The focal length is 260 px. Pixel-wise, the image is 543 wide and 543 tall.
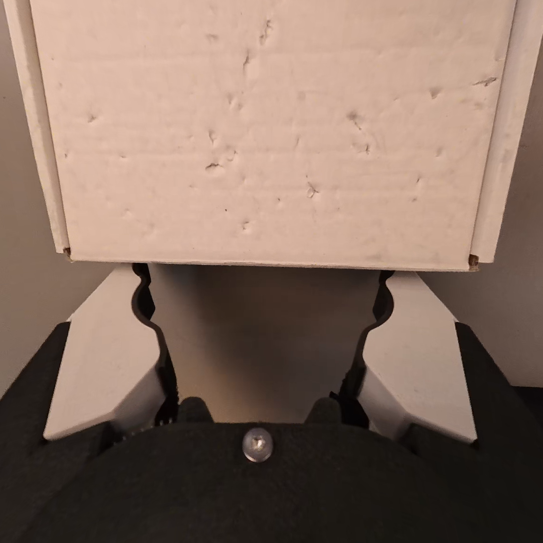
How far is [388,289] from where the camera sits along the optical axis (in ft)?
0.32

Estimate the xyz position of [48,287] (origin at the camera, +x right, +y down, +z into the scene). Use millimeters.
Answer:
(-141, 10, 161)

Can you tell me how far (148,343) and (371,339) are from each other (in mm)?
65

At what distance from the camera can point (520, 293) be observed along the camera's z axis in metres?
0.15

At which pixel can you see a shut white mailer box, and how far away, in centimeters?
(267, 104), 8.0 centimeters

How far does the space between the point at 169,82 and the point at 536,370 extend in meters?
0.24

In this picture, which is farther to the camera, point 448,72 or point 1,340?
point 1,340

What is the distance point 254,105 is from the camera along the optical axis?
0.263 feet

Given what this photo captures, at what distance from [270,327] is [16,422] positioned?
0.12 meters

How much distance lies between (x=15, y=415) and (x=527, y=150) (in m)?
0.22

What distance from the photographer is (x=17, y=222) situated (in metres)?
0.15

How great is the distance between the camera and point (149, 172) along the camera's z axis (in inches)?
3.45

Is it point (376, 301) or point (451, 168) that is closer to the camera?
point (451, 168)

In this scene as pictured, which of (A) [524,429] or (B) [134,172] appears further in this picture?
(B) [134,172]

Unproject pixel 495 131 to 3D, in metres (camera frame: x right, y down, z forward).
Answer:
(0.067, -0.042, 0.079)

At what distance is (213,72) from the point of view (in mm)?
78

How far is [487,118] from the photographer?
0.08 m

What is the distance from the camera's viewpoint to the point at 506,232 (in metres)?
0.14
